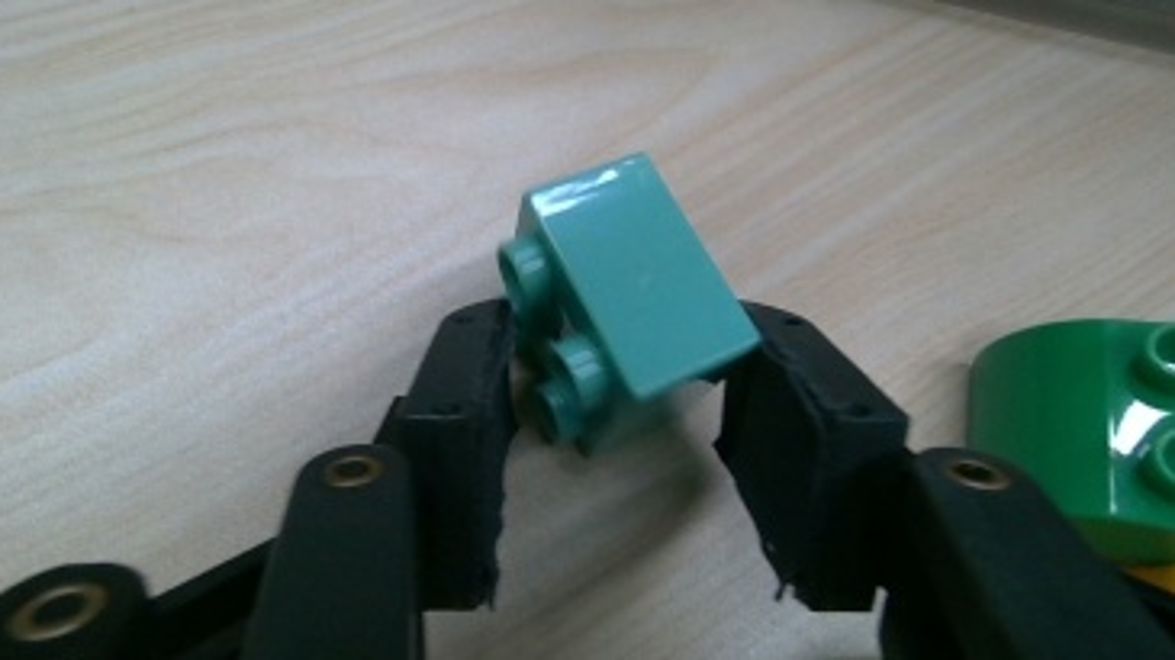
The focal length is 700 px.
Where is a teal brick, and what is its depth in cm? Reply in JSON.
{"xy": [635, 284], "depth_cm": 8.5}
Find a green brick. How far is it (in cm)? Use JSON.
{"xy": [1150, 423], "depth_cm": 9.5}
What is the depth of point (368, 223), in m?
0.123
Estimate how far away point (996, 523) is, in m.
0.062
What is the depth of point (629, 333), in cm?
8.2
